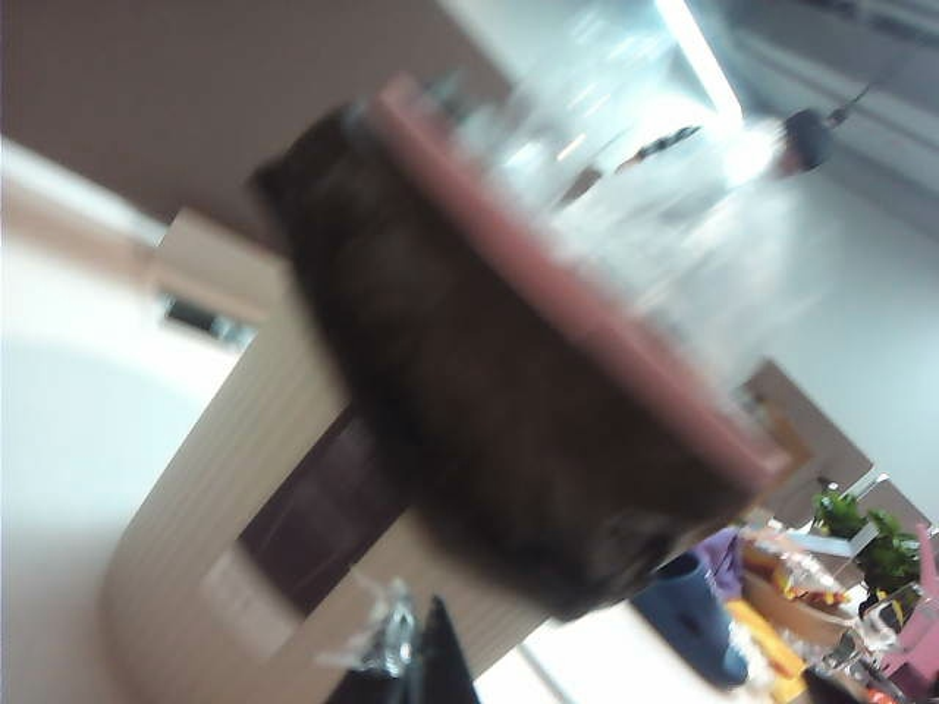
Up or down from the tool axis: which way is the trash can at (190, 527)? down
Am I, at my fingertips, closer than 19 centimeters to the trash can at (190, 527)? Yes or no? no
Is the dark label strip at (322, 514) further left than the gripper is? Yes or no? yes
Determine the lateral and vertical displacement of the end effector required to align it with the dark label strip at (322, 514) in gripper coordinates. left: 5.5 centimeters, down: 10.3 centimeters
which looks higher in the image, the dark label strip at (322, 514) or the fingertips the dark label strip at (322, 514)
